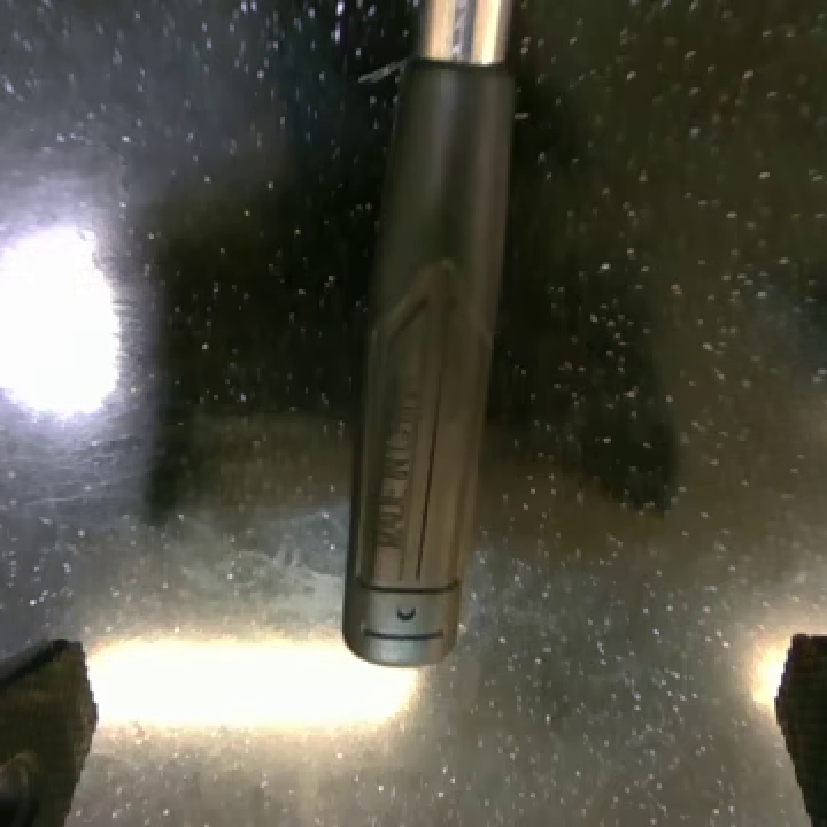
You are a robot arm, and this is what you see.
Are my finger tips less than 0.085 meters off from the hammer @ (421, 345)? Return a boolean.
true

